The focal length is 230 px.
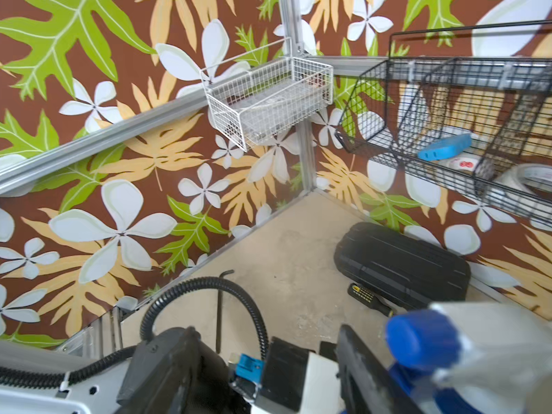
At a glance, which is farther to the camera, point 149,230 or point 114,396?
point 149,230

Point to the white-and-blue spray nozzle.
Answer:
(437, 344)

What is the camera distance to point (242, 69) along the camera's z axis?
0.58 m

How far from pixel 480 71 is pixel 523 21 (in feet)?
0.19

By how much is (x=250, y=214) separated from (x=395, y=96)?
518 mm

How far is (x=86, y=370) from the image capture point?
0.20 metres

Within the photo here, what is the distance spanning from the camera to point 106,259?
576mm

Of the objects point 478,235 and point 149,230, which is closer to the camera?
point 478,235

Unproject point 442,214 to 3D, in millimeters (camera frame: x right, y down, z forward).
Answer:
(373, 15, 541)

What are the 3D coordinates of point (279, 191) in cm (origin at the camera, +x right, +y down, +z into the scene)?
(1.2, -5.4, 84.3)

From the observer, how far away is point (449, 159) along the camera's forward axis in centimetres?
36.4

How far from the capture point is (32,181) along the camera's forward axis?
0.43m

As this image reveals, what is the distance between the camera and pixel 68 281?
541 millimetres

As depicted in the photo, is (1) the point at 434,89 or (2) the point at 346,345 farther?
(1) the point at 434,89

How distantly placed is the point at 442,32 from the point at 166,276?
32.53 inches

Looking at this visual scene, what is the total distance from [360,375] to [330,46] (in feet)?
2.09

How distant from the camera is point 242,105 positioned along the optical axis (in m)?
0.57

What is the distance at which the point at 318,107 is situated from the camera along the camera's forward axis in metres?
0.57
